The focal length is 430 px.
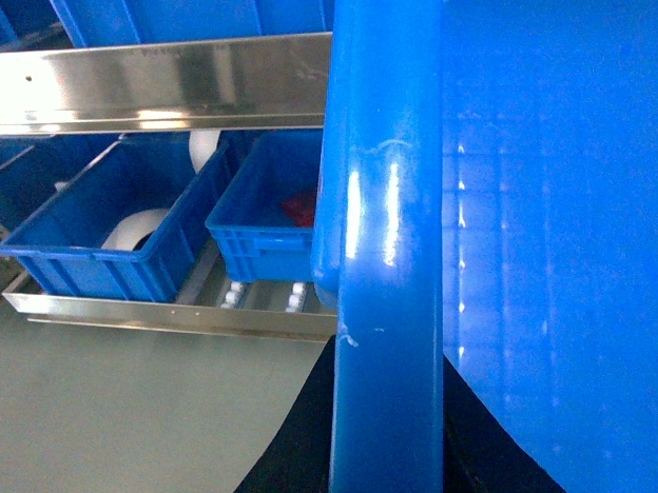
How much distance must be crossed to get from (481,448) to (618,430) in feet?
0.58

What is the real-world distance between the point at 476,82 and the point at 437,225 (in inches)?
7.74

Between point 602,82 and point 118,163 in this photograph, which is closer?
point 602,82

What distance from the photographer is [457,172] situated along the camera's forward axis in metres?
0.23

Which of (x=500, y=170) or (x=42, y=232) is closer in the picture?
(x=500, y=170)

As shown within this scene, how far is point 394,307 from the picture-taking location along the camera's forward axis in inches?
2.64

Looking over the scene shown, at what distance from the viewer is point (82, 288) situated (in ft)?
3.01

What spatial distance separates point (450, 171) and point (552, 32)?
99 mm

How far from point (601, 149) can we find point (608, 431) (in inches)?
5.62

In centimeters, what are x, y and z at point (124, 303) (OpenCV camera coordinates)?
(-42.8, 12.1, 89.8)

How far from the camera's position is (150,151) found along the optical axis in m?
1.14

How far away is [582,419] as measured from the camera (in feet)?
0.65

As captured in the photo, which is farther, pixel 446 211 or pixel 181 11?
pixel 181 11

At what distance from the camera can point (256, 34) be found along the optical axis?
0.42 meters

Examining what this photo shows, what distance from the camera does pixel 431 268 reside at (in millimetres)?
69

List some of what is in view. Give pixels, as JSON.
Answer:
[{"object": "steel rail", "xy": [158, 86]}]

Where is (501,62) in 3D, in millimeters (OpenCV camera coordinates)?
(96, -103, 236)

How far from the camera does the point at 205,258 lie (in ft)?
3.21
